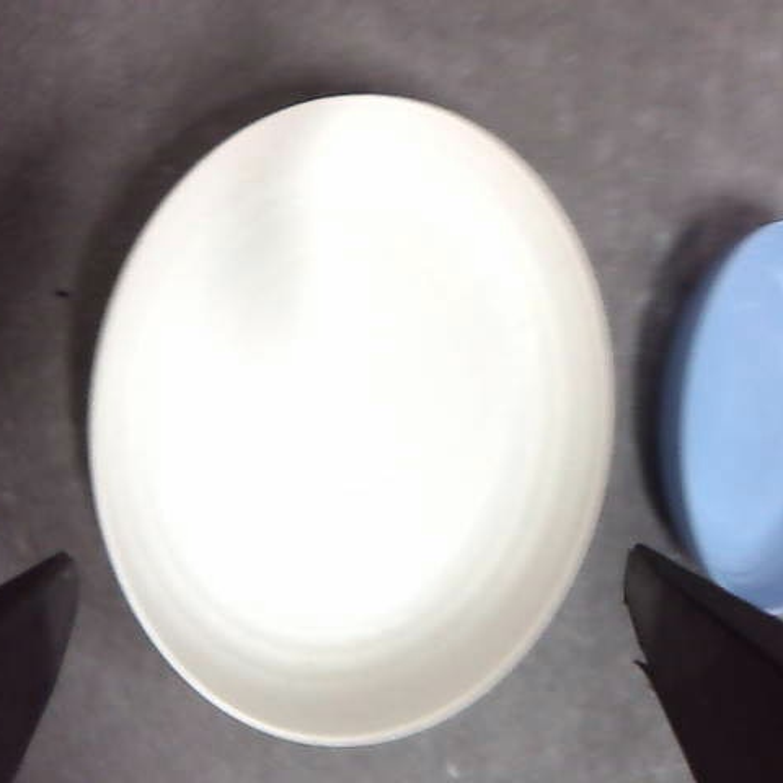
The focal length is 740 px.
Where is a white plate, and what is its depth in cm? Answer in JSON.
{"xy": [351, 410], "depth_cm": 25.7}
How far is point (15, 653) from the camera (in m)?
0.103
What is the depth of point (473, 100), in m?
0.285
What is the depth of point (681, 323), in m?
0.342
